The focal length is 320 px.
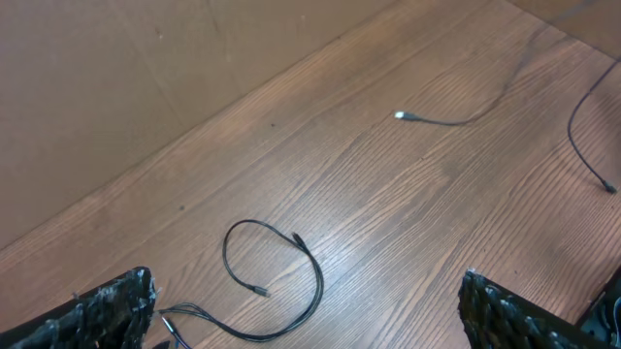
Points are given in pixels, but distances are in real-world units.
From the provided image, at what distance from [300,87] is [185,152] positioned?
29.9 centimetres

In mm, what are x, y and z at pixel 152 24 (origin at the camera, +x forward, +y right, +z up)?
(502, -255, 241)

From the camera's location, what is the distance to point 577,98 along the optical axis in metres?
0.706

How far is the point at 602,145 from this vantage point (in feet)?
2.127

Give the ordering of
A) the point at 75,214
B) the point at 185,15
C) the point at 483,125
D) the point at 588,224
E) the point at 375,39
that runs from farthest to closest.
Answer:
1. the point at 375,39
2. the point at 483,125
3. the point at 75,214
4. the point at 588,224
5. the point at 185,15

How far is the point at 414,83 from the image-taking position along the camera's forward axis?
0.742 meters

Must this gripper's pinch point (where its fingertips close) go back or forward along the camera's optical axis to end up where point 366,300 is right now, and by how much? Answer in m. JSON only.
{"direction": "forward", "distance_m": 0.436}

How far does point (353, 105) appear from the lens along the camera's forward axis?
2.355 ft

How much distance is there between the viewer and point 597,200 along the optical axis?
0.596m

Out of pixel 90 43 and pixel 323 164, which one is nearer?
pixel 90 43

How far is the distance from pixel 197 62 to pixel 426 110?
1.614 feet

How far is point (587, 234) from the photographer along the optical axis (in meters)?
0.568

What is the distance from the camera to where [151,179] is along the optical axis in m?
0.650

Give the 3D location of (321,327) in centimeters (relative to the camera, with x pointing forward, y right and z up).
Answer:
(51.4, 1.6, -25.0)

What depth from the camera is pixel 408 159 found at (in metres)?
0.650

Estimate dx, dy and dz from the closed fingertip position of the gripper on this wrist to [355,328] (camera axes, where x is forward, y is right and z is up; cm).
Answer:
(41.7, 7.2, -21.7)

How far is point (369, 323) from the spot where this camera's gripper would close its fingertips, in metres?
0.479

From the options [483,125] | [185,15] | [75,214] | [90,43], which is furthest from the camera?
[483,125]

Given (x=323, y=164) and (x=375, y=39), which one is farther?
(x=375, y=39)

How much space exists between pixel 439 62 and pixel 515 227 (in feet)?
1.392

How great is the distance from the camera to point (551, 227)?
57.5 cm

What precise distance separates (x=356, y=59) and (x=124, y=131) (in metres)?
0.543

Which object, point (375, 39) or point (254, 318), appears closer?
point (254, 318)

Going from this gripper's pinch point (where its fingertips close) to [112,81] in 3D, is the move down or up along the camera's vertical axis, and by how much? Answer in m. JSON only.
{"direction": "up", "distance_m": 0.189}

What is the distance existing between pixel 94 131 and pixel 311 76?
18.41 inches

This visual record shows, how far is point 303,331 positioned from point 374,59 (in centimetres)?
62.7

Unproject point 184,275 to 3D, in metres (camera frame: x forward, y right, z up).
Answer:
(0.559, -0.226, -0.180)
